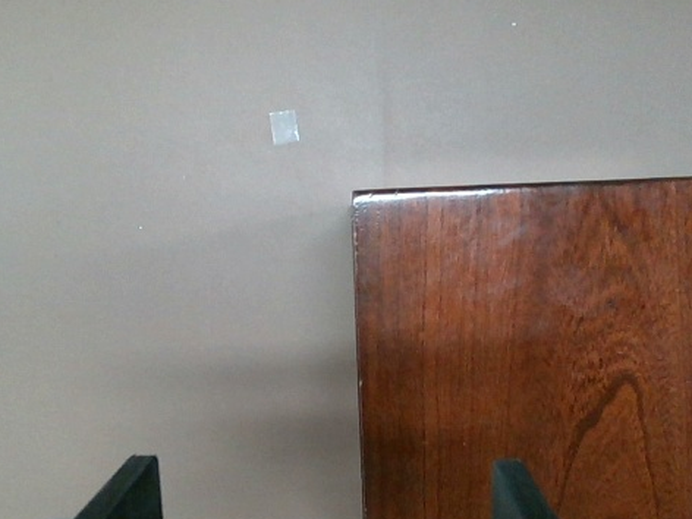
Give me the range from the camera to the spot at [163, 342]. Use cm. Roughly 53.4 centimetres
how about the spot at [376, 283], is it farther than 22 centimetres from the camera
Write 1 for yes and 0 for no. 1
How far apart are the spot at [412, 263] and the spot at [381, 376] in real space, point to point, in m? Roughly 0.068 metres
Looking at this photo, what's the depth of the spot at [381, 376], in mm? Roughly 328 millimetres
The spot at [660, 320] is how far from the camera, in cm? Roughly 33.1 centimetres
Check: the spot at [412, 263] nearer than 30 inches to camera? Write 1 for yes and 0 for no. 1
